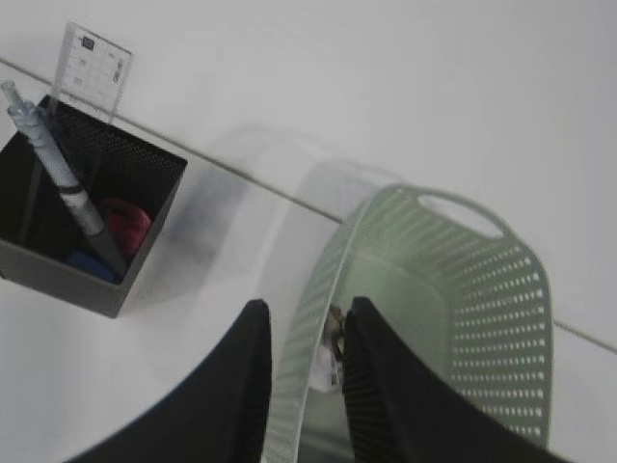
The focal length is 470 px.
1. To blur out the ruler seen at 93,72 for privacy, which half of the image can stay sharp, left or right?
right
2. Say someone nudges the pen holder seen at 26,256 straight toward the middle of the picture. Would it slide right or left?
right
